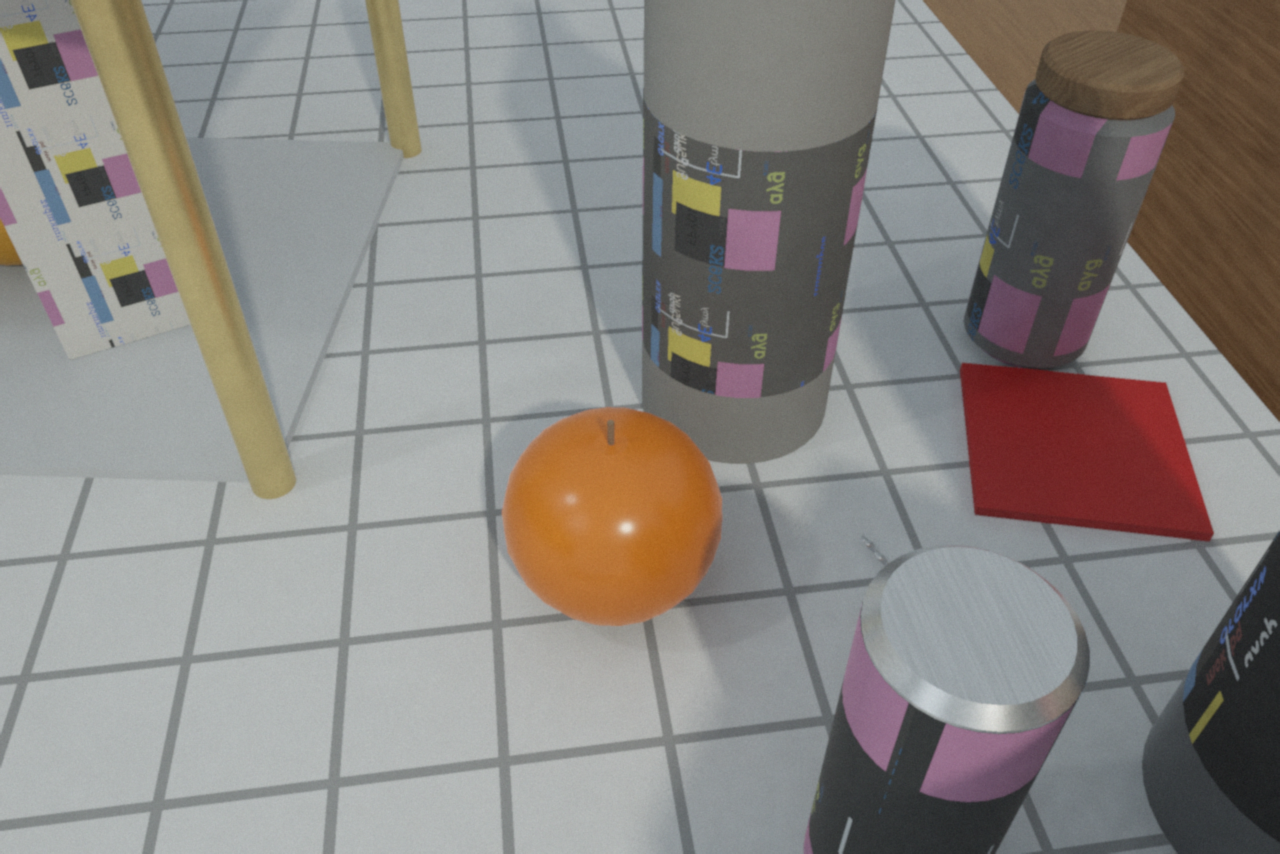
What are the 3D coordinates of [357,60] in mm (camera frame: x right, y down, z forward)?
(-207, -268, 767)

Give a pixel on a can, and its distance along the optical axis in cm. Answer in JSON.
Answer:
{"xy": [946, 705], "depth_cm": 23.2}

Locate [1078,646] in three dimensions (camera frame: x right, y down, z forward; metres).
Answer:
(0.101, 0.051, 0.242)

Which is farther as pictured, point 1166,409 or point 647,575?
point 1166,409

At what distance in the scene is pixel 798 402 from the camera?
1.490 ft

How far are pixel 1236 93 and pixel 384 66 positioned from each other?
78.1cm

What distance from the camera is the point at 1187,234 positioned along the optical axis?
105.0 centimetres

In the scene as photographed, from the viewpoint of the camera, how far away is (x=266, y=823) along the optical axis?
0.349 meters

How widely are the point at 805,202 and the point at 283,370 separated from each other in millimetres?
270

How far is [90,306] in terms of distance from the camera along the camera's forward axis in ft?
1.639

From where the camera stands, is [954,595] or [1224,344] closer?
[954,595]

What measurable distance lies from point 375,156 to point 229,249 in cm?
12.0

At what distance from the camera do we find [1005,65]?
2.374m

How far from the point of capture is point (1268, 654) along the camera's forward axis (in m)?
0.288

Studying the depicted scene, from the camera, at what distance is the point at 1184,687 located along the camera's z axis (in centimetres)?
34.2

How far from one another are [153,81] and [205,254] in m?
0.063

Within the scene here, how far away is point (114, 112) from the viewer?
332 millimetres

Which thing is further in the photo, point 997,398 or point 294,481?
point 997,398

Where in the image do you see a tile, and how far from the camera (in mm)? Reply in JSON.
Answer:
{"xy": [1079, 452], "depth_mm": 469}
